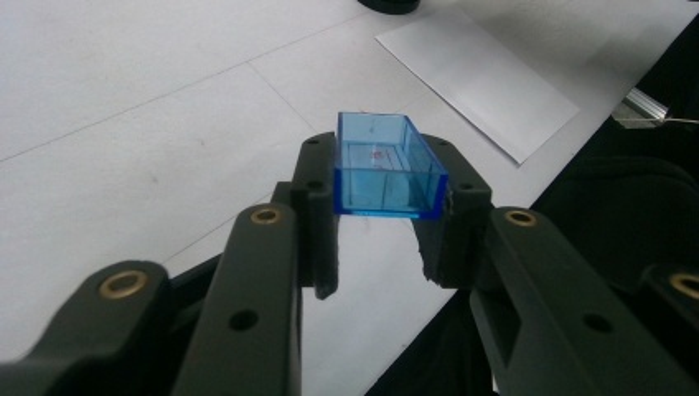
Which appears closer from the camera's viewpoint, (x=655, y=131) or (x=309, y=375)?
(x=309, y=375)

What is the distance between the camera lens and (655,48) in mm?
378

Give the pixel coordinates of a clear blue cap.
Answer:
(388,165)

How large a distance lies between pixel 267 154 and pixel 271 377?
17.8 cm

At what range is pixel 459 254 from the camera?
91mm

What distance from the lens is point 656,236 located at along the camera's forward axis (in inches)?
8.92

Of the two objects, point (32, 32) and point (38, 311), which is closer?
point (38, 311)

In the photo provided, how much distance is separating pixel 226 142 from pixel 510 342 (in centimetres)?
18.3

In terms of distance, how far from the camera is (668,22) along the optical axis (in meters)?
0.415

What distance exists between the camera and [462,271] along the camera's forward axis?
0.306 ft

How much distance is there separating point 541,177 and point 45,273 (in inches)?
11.40

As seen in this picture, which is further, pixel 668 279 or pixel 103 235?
pixel 103 235

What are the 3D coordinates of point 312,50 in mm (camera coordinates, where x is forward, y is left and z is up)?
(264, 28, 109)

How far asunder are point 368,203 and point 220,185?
130mm

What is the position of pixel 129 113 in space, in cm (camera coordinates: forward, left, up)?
(20.6, 12.8, 4.9)

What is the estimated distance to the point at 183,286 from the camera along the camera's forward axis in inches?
2.84

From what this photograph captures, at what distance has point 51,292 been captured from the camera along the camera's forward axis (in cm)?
15.5

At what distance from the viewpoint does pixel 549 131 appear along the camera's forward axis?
0.906 ft
